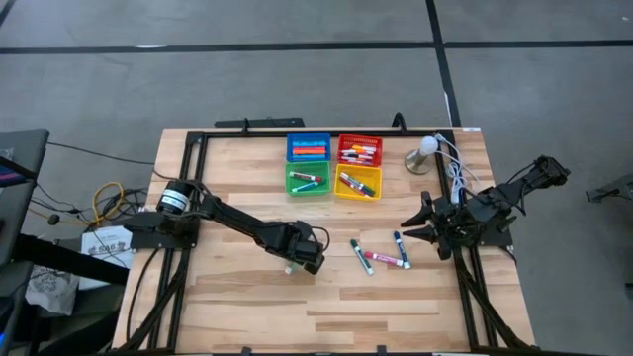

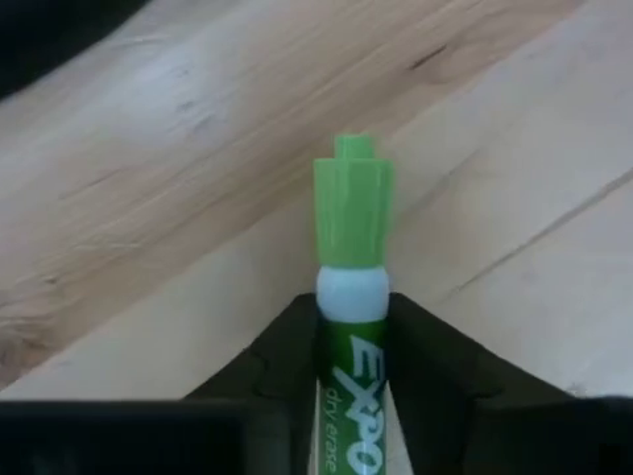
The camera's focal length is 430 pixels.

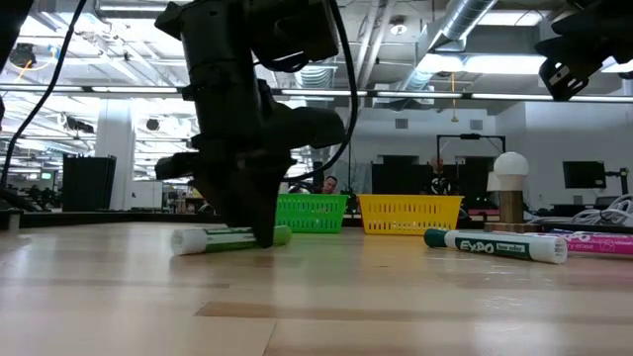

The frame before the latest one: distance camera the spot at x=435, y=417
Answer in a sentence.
The distance between the camera and the spot at x=435, y=417 comes out to 7.2 centimeters.

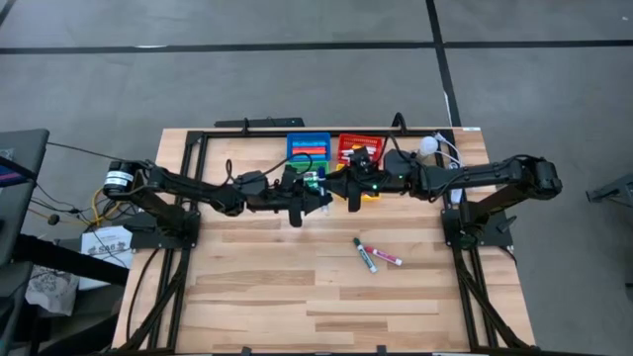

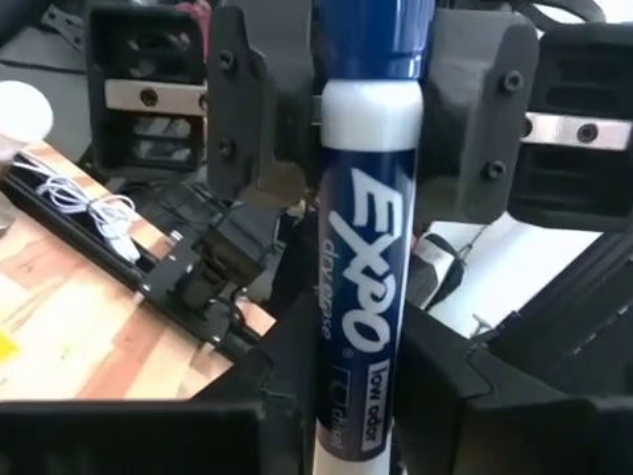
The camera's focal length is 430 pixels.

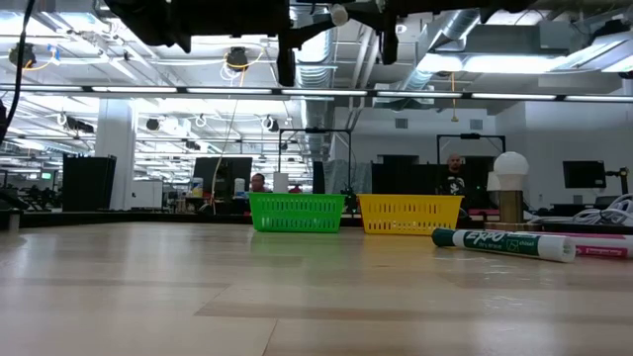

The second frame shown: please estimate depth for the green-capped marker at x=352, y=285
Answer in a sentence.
Measured from the camera, the green-capped marker at x=352, y=285 is 8.5 centimeters away.

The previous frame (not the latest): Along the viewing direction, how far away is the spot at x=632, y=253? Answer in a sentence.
The distance between the camera and the spot at x=632, y=253 comes out to 52.3 centimeters.

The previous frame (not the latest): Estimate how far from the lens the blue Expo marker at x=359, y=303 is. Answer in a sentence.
The depth of the blue Expo marker at x=359, y=303 is 7.5 centimeters.

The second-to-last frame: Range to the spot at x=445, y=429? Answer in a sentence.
From the lens, the spot at x=445, y=429 is about 6.5 centimeters away.

